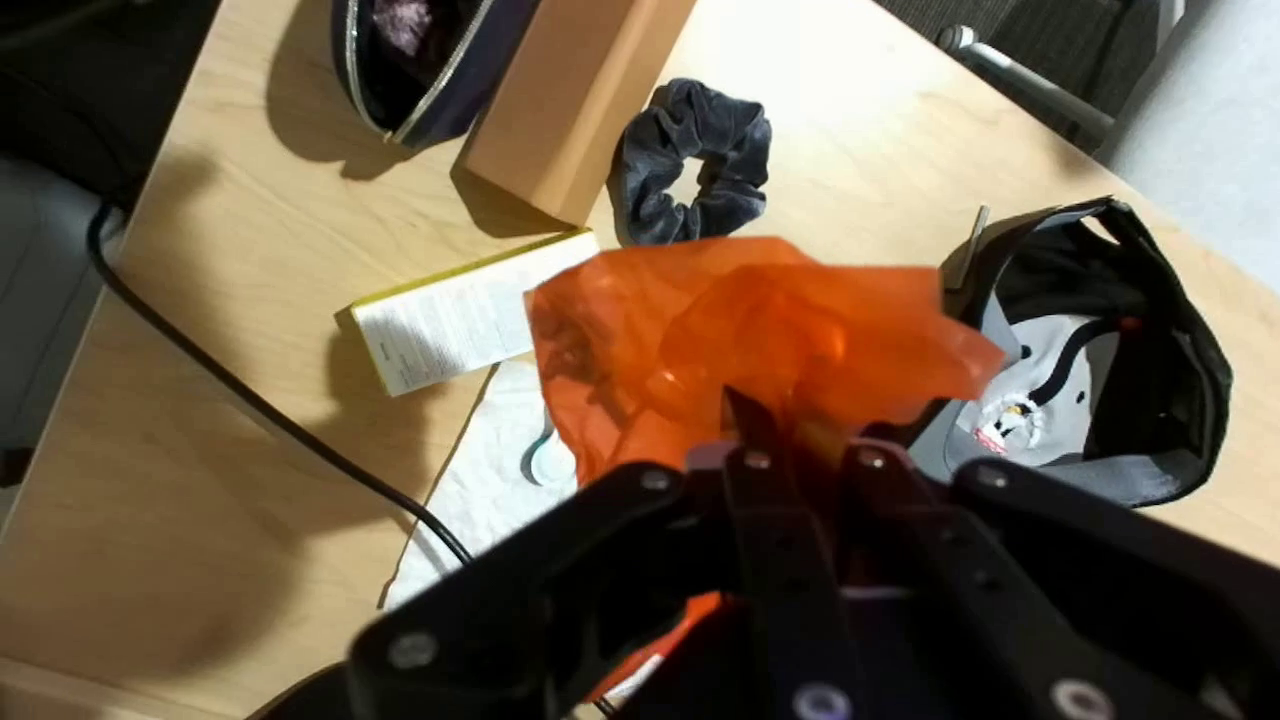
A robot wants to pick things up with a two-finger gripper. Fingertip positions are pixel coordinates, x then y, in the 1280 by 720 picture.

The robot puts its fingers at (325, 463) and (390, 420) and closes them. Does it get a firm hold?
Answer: No

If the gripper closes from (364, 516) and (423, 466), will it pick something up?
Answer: Yes

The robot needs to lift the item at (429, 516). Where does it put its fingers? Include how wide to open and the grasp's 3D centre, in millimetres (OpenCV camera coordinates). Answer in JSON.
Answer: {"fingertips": [[392, 520], [427, 483]], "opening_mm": 31, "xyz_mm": [-140, 84, 437]}

